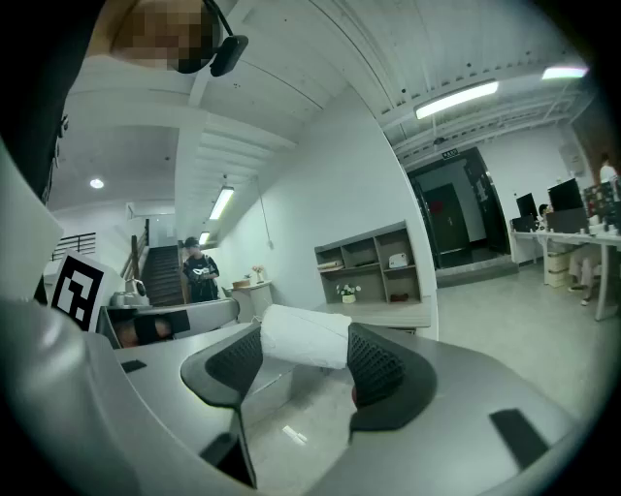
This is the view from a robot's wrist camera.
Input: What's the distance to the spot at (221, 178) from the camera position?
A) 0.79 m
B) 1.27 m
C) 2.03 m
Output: C) 2.03 m
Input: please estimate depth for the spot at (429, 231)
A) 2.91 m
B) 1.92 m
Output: A) 2.91 m
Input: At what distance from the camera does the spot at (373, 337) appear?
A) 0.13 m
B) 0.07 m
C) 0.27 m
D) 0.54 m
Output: B) 0.07 m
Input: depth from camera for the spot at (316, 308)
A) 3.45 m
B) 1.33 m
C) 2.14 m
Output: B) 1.33 m
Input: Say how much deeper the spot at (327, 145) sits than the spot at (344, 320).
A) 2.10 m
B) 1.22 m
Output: B) 1.22 m
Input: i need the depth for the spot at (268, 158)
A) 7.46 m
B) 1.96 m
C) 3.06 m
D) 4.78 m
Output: B) 1.96 m
